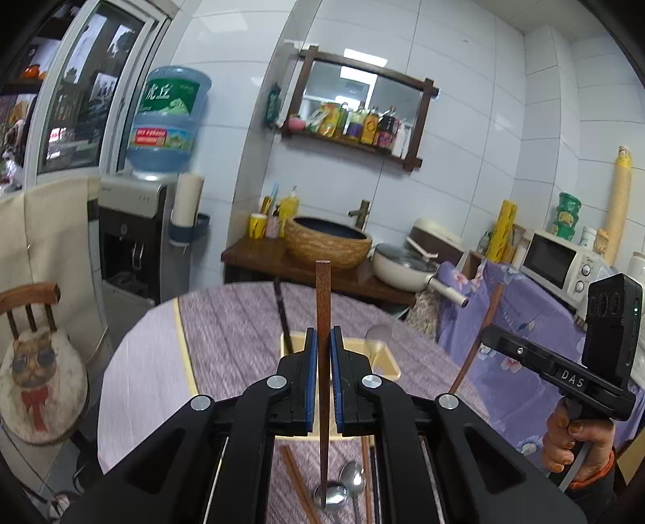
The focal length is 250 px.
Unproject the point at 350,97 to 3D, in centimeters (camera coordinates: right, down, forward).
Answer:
(13.9, -89.9, 105.3)

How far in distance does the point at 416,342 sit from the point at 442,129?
1159mm

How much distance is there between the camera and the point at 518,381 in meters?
0.656

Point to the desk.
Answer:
(234, 323)

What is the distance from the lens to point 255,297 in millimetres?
642

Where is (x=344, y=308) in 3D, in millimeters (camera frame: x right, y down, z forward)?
(60, 111, 710)

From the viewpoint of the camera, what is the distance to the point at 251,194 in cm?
108.2

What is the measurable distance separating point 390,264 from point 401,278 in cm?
7.0

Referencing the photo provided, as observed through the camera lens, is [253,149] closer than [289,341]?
No

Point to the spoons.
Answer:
(343, 490)

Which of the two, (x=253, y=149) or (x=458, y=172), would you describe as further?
(x=458, y=172)

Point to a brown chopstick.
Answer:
(323, 298)

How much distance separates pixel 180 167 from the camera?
72.6 cm

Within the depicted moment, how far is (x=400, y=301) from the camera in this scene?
0.939 meters

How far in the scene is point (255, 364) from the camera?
419 mm

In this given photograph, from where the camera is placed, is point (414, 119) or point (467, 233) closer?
point (414, 119)

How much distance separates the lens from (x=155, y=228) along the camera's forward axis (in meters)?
0.628

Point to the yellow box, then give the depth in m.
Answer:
[387, 363], 0.295 m

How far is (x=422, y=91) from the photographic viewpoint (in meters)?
0.999

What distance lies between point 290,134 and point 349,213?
0.509 m

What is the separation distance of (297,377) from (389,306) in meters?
0.944
